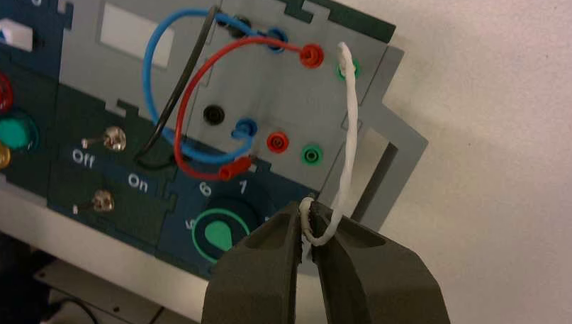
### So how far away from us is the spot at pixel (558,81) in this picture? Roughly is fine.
23 centimetres.

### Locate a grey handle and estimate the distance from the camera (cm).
(408,143), 19 centimetres

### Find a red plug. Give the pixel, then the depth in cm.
(235,169), 17 centimetres

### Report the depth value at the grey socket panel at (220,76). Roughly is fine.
19 centimetres.

